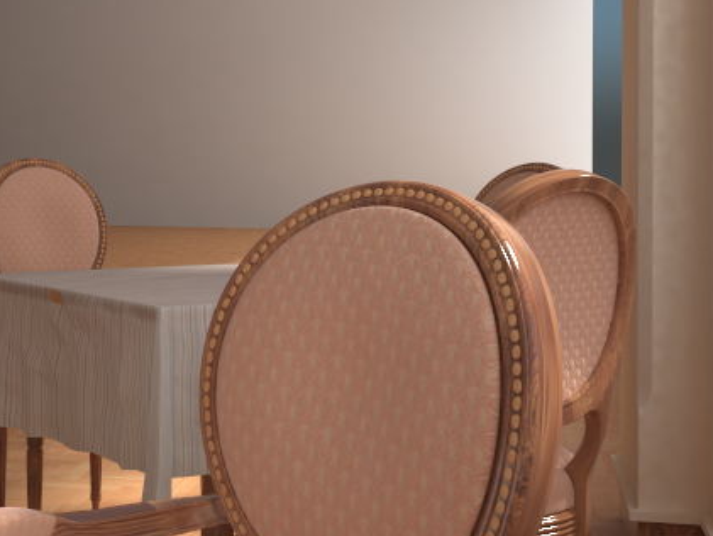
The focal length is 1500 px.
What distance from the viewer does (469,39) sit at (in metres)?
17.7

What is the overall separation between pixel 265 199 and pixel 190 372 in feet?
50.8

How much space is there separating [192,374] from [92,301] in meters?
0.28

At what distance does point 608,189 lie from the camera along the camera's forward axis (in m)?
2.47

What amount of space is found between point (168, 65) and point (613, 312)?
16.0m

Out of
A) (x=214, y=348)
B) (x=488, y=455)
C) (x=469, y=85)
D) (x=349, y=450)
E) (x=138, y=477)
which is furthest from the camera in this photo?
(x=469, y=85)

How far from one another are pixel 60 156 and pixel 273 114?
2736 mm

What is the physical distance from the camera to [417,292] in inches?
52.7

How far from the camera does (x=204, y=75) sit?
59.3 ft

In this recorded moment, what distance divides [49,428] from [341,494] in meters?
1.75

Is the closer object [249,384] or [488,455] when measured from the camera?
[488,455]

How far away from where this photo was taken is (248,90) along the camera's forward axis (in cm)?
1805

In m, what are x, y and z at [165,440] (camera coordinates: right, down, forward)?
(-0.34, 0.30, 2.66)

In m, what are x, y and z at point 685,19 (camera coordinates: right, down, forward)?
(0.73, -0.56, 3.44)

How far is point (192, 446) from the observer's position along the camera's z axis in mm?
2721

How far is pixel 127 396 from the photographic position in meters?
2.75

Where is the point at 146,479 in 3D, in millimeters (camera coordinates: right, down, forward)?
(-373, 374, 2684)

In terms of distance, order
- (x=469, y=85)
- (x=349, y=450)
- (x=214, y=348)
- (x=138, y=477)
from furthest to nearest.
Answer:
1. (x=469, y=85)
2. (x=138, y=477)
3. (x=214, y=348)
4. (x=349, y=450)

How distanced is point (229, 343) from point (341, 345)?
13 centimetres

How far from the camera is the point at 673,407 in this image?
3.51m

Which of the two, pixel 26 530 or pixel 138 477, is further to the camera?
pixel 138 477

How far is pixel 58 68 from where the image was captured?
18.3 m
